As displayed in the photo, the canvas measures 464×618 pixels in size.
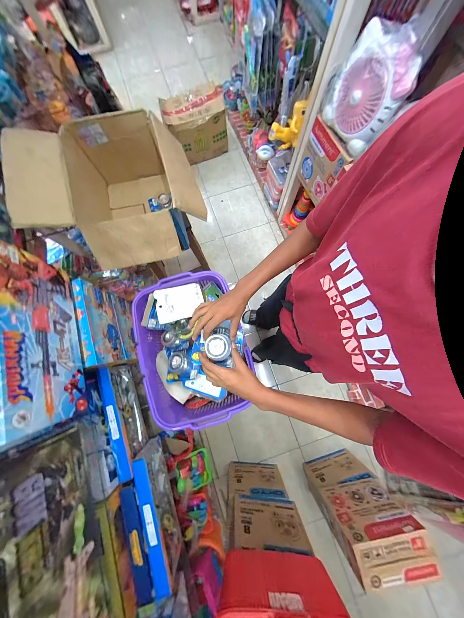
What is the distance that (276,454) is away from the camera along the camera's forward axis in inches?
50.95

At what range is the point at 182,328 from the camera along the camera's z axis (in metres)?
0.61

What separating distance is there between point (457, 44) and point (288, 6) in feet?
2.45

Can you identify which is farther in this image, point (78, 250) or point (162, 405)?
point (78, 250)

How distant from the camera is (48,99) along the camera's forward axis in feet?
3.31

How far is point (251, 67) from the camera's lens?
1125mm

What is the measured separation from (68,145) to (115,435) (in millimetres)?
990

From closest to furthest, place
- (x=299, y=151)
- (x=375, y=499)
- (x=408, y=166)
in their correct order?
(x=408, y=166), (x=375, y=499), (x=299, y=151)

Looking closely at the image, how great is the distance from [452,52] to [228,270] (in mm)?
1398

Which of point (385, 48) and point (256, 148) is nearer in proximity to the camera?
point (385, 48)

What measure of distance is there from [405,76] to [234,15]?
55.31 inches

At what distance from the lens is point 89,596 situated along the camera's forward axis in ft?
1.32

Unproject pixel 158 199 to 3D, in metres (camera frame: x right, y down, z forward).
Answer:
(-0.312, -0.467, 0.835)

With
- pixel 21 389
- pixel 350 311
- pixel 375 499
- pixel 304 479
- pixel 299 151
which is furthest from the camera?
pixel 304 479

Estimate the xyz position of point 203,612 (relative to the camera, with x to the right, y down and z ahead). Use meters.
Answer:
(-0.114, 1.215, 0.784)

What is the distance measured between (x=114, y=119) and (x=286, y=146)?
906 millimetres

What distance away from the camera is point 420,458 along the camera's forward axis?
0.758 ft

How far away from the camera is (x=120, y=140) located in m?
0.76

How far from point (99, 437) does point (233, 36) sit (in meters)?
2.38

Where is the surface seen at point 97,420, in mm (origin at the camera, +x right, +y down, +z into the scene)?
(-435, 362, 635)

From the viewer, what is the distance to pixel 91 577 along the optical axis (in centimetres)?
42.4

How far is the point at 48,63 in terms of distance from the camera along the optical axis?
97.0 cm

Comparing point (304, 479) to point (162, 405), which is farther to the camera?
point (304, 479)
